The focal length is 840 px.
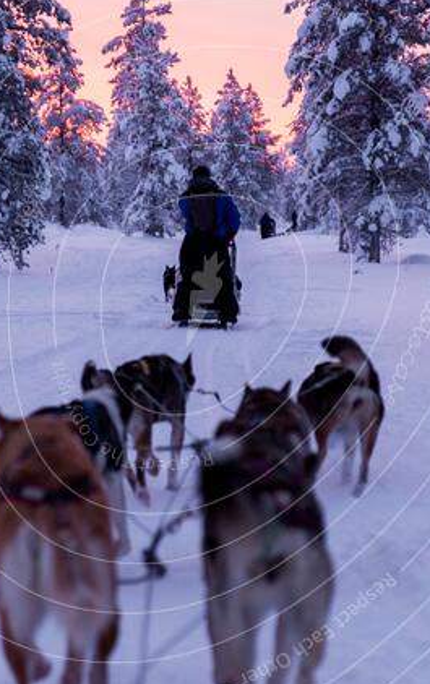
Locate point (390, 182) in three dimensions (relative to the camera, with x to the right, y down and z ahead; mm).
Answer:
(5794, -5289, 27899)

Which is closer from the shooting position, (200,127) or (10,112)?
(10,112)

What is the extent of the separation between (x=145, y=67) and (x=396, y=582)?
135 feet

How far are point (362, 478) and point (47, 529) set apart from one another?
387 cm

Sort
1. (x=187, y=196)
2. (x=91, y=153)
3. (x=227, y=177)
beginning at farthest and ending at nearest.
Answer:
(x=227, y=177), (x=91, y=153), (x=187, y=196)

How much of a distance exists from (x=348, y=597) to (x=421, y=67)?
84.1ft

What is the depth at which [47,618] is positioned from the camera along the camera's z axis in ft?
9.10

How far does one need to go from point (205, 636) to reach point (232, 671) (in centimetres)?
104

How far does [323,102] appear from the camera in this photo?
2822cm

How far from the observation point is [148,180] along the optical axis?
148ft

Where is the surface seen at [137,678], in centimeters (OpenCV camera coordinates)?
(-33, 143, 357)

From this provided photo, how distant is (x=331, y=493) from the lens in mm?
5999

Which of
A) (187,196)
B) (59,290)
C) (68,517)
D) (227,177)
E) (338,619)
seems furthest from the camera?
(227,177)

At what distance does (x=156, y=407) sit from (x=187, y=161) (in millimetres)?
42873

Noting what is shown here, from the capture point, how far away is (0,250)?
2562cm

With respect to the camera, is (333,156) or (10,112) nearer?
(10,112)

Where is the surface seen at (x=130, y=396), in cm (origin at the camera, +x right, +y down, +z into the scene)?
(-55, 35, 544)

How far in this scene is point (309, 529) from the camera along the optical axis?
2.80 m

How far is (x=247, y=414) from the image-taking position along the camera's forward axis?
4.31m

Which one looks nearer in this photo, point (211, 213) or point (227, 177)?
point (211, 213)

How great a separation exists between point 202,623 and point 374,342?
896 centimetres

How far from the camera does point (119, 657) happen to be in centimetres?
376

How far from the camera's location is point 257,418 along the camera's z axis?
410 cm
